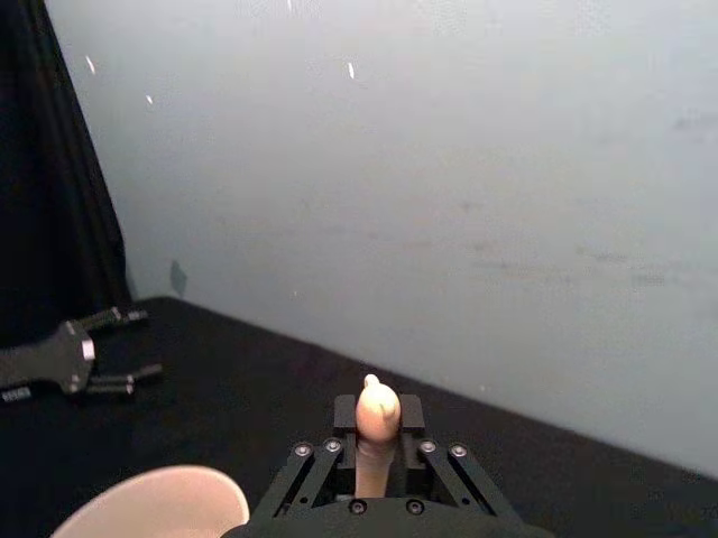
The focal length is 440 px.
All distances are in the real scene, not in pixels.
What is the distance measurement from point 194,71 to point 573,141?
526mm

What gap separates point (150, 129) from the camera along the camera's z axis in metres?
0.752

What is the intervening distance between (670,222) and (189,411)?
517 mm

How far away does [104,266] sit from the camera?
3.139 feet

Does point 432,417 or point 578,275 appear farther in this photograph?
point 432,417

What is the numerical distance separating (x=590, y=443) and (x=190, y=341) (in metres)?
0.564

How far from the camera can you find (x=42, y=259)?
928 mm

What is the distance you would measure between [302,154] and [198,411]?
335 millimetres

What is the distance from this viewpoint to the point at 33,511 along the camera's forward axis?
39.6 cm

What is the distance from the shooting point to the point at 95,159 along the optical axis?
35.94 inches

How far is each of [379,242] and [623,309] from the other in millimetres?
255

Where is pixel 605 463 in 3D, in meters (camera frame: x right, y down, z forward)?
(0.216, 0.169, 0.381)

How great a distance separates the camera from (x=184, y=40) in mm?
625

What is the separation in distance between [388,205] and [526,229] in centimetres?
15.4

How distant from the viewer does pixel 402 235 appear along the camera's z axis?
49.5 cm

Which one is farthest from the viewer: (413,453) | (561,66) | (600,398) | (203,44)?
(203,44)

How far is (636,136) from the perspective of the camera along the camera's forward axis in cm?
32.9

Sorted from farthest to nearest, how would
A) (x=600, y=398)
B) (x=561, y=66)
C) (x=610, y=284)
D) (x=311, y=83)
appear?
(x=311, y=83) → (x=600, y=398) → (x=610, y=284) → (x=561, y=66)

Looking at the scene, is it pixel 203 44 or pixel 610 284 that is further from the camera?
pixel 203 44

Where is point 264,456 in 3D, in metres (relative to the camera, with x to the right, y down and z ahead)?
(-0.091, 0.186, 0.436)

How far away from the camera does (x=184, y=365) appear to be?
2.053 feet

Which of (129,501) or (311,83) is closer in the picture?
(129,501)

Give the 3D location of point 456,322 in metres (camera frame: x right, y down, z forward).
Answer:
(0.109, 0.058, 0.485)
